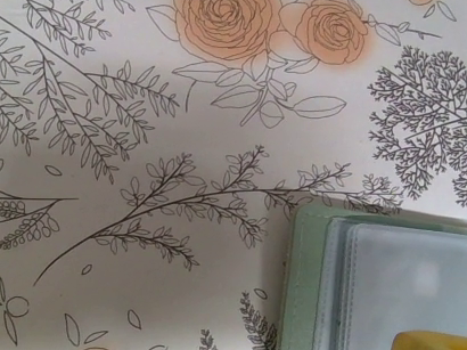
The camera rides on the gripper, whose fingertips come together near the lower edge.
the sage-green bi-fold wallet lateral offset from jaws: 0.056 m right
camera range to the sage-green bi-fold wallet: 0.145 m
